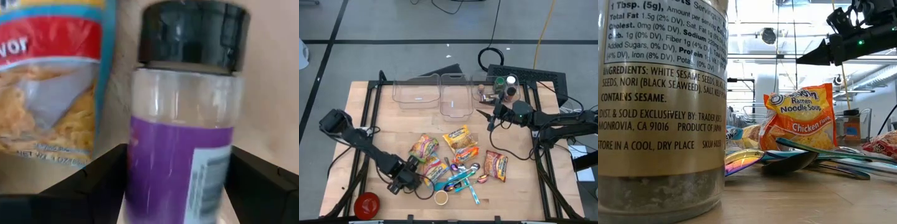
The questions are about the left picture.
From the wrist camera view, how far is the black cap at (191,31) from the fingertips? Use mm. 66 mm.
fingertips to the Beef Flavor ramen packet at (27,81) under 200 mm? Yep.
